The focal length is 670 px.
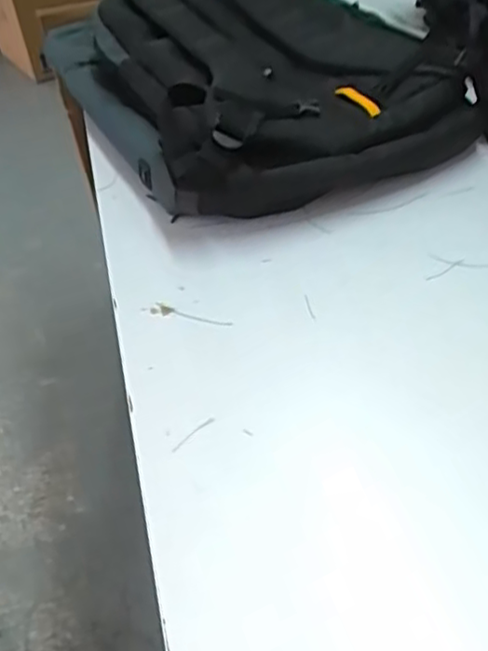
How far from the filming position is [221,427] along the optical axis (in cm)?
45.5

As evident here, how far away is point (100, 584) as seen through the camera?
1.188 m

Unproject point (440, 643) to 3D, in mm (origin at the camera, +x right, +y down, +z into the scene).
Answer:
(112, 181, 381)

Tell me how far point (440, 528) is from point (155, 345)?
24.1cm

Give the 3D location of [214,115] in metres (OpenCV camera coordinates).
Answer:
(-0.025, -0.177, 0.569)

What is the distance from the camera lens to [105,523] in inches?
52.28

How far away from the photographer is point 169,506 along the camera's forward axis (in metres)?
0.417

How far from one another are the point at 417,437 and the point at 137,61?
0.559m

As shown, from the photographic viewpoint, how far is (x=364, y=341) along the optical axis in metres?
0.507

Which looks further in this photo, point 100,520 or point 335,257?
point 100,520

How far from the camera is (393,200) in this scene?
63.0 centimetres

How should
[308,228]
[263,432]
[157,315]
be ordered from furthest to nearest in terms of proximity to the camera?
[308,228] → [157,315] → [263,432]

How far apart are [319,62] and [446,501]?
0.515 m

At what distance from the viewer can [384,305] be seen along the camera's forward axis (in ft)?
1.731

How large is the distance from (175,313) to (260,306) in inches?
2.73

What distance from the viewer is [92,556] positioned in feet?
4.123

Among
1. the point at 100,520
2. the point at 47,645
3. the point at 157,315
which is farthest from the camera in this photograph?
the point at 100,520

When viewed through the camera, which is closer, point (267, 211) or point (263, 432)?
point (263, 432)

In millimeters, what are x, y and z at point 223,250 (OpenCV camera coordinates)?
(-18, -67, 602)

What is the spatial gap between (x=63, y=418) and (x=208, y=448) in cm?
116.3

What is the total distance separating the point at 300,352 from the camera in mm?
498

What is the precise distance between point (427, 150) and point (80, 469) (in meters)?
1.075

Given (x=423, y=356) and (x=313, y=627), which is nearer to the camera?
(x=313, y=627)
